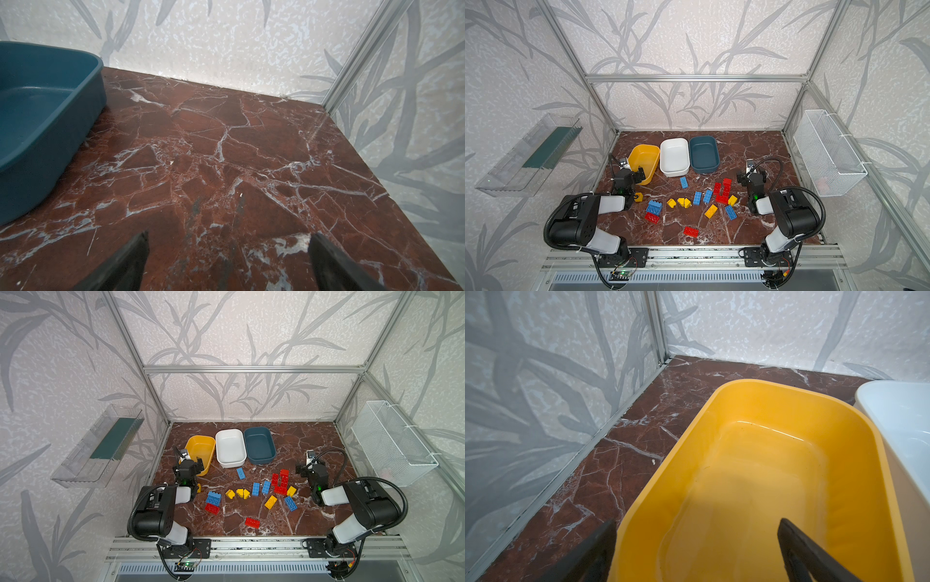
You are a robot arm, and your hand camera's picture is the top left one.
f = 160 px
Question: Is the teal tub @ (38, 114) within a radius of 540 millimeters around the gripper fingertips?
Answer: yep

